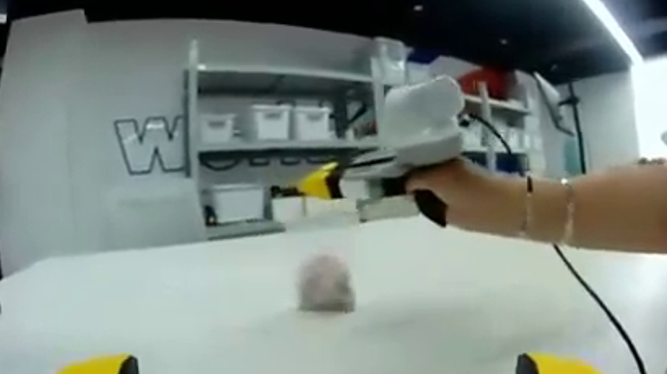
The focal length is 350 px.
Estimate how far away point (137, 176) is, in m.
2.50
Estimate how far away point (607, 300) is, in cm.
27.9
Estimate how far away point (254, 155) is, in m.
2.90
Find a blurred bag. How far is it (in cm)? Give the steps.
Pixel: (327, 283)
Endpoints: (296, 282), (350, 282)
Span in pixels = 350 - 296 = 54 px
True span ≈ 6.2 cm
Depth = focal length × true span / span in pixels = 350 × 6.2 / 54 = 40.2 cm
